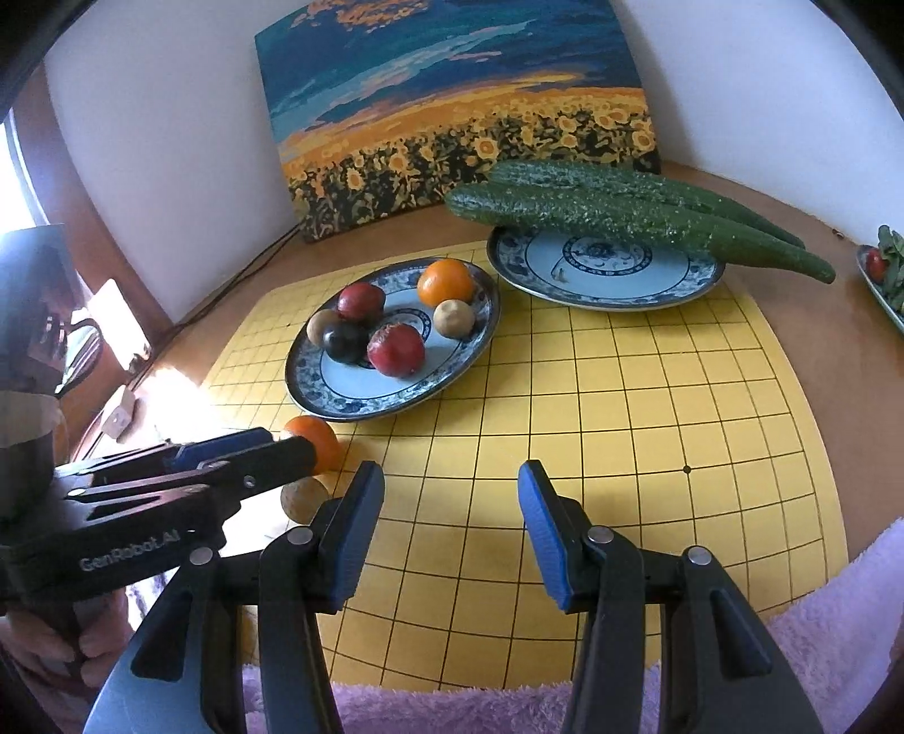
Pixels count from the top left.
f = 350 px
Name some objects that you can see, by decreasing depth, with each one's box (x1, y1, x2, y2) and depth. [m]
- brown round fruit: [306, 309, 341, 348]; 0.223 m
- red round fruit: [336, 282, 386, 324]; 0.223 m
- blue and white plate: [487, 228, 724, 311]; 0.215 m
- blue and white plate: [285, 257, 500, 422]; 0.210 m
- green cucumber: [489, 160, 805, 248]; 0.210 m
- dark purple fruit: [322, 321, 370, 364]; 0.207 m
- orange fruit: [417, 259, 475, 309]; 0.206 m
- green cucumber: [445, 184, 836, 283]; 0.200 m
- brown round fruit: [433, 299, 476, 339]; 0.192 m
- red round fruit: [367, 323, 425, 377]; 0.180 m
- yellow grid board: [204, 243, 847, 691]; 0.136 m

